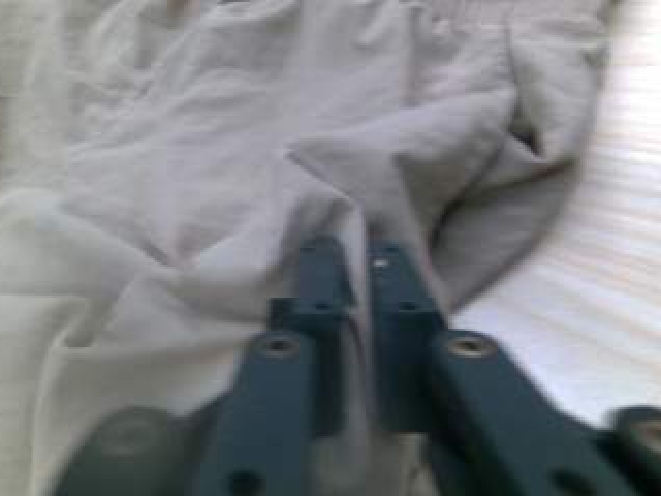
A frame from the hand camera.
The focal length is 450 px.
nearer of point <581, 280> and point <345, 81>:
point <581, 280>
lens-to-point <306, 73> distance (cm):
18.5
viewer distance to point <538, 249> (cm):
14.1
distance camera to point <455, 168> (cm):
14.3
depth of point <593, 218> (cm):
14.5
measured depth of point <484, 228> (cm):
14.2
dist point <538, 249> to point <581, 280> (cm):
1.5
